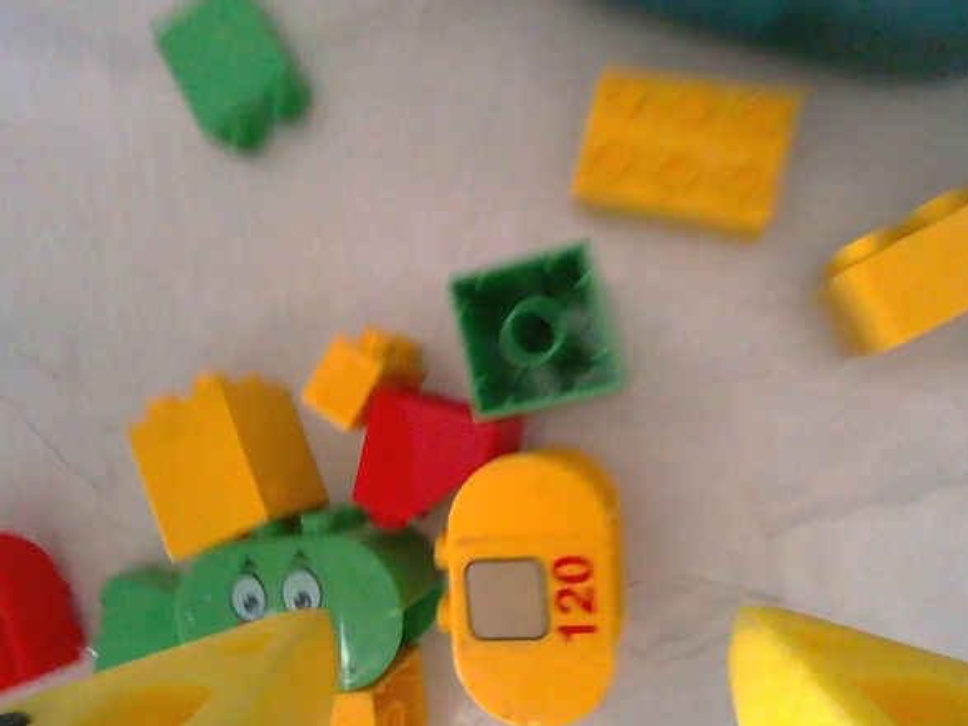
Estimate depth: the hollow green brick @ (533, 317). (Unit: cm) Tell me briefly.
Roughly 14.2 cm.
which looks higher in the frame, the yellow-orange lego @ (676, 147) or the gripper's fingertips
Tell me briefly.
The yellow-orange lego @ (676, 147) is higher in the frame.
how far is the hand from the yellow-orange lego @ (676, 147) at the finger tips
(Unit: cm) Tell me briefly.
Roughly 11.8 cm.
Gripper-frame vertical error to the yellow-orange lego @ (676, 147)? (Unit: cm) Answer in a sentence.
Shift 5.8 cm up.
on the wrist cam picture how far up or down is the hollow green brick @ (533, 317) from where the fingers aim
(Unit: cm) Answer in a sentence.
It's 2.6 cm up.
